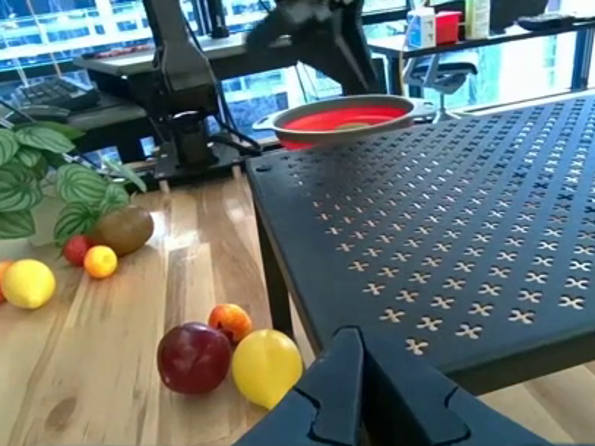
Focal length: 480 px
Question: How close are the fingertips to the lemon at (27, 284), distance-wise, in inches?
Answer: 17.4 inches

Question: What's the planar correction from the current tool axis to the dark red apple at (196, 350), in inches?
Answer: 3.6 inches to the left, then 4.0 inches down

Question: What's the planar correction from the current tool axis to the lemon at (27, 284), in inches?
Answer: 11.4 inches to the left, then 4.6 inches down

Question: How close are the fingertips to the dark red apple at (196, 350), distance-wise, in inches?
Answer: 8.5 inches

